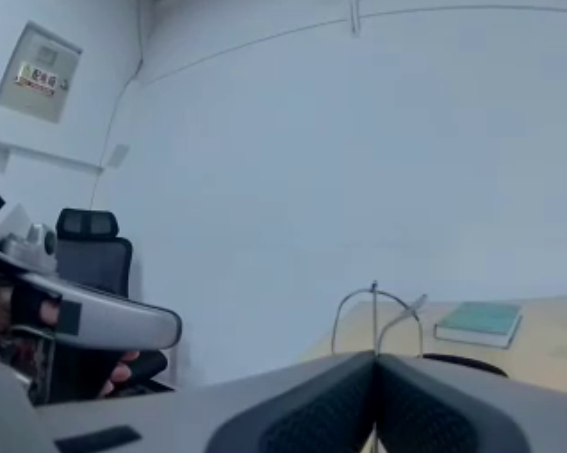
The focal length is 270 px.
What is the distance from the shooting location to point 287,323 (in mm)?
1242

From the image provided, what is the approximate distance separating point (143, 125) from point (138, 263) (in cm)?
95.2

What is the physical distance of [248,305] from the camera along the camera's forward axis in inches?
53.29

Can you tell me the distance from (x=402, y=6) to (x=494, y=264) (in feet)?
4.52

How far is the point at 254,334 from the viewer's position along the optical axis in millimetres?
1333

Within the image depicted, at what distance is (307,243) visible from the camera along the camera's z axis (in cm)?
121.1

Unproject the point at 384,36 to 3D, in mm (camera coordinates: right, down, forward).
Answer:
(441, -957, 1097)

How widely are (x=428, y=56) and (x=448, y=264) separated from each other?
970mm

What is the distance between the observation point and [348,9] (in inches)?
47.07

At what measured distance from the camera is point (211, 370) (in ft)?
4.86

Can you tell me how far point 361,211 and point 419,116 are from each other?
49.2 centimetres

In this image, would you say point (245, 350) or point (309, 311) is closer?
point (309, 311)

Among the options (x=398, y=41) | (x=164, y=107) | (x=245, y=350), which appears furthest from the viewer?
(x=164, y=107)

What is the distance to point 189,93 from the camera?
5.579ft

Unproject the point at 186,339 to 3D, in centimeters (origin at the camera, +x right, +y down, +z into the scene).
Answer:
(-59.1, 65.1, 157.5)

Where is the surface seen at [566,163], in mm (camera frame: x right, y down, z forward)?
(1108, -261, 670)

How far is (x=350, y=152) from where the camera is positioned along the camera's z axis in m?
1.14

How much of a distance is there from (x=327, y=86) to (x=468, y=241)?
98.0 cm

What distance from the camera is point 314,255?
1.19m

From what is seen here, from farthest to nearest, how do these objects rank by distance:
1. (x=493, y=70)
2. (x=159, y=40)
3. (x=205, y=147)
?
(x=159, y=40) > (x=205, y=147) > (x=493, y=70)

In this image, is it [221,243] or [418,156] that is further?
[221,243]

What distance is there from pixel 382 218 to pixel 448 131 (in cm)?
47.4

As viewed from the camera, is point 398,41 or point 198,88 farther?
point 198,88
